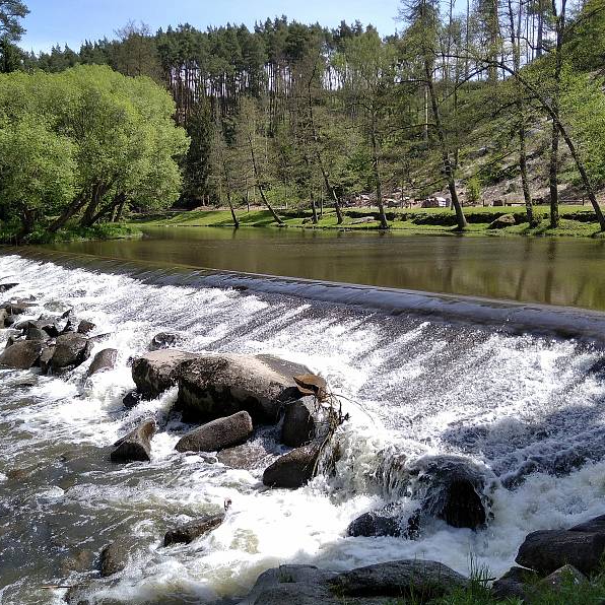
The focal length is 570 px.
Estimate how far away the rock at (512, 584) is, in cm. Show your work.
Edges: (493, 582), (535, 582)
Actual span ≈ 33.2 cm
Span in pixels = 535 - 493 = 42 px
Distance from the camera = focal length · actual span / span in pixels = 570 · 33.2 / 42 = 450.6 cm
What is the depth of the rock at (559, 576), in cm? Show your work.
Edges: (539, 585), (586, 576)
Actual span ≈ 34.5 cm
Span in pixels = √((586 - 539)² + (585 - 576)²) = 48 px
Distance from the camera = focal length · actual span / span in pixels = 570 · 34.5 / 48 = 409.7 cm
